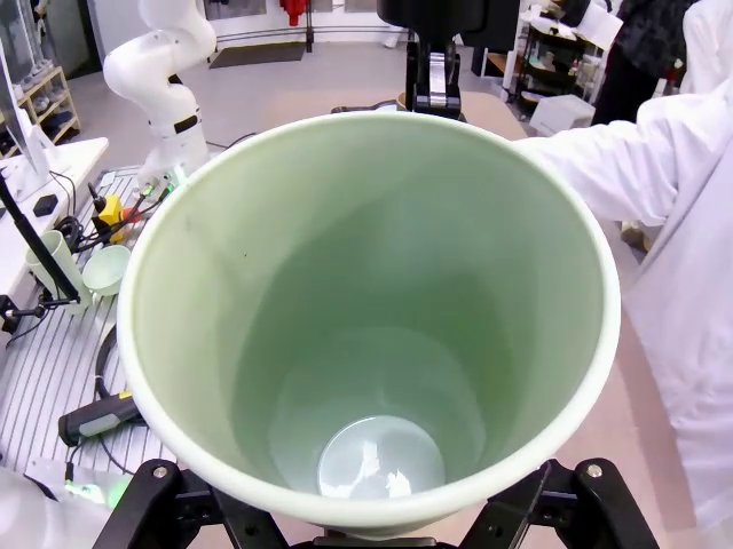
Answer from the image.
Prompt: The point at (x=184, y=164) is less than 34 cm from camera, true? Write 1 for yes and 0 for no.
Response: 0

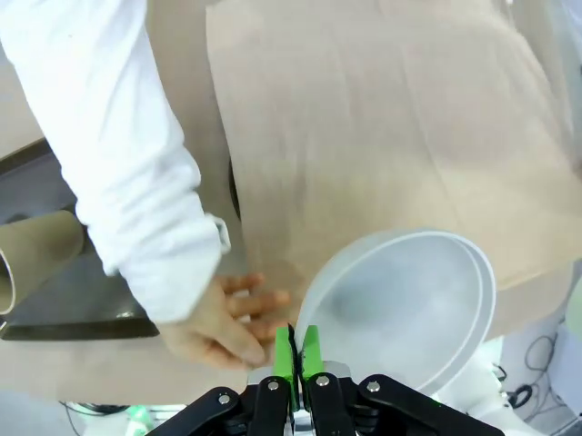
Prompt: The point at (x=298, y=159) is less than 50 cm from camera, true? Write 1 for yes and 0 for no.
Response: 1

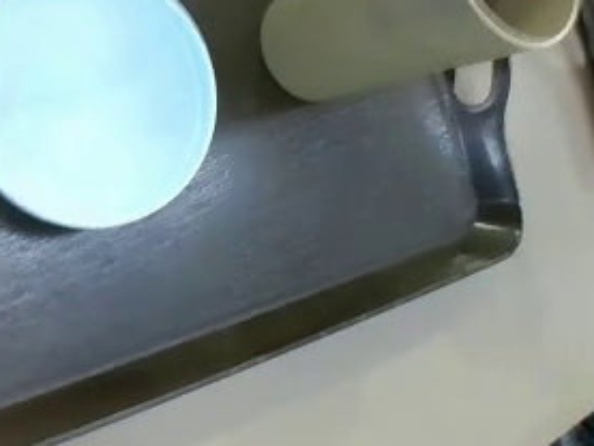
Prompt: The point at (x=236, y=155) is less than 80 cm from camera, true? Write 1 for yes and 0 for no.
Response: 1

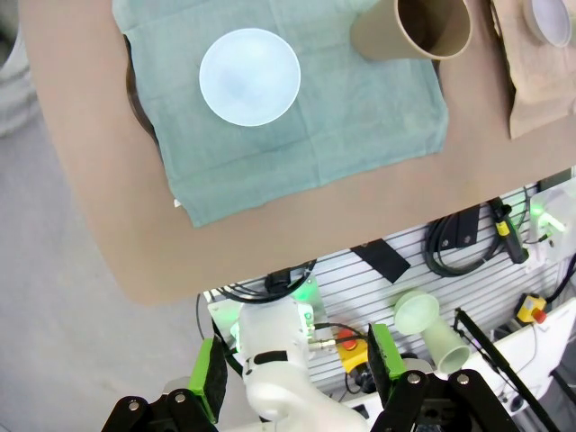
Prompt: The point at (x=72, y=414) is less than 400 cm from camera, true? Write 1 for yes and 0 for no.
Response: 1

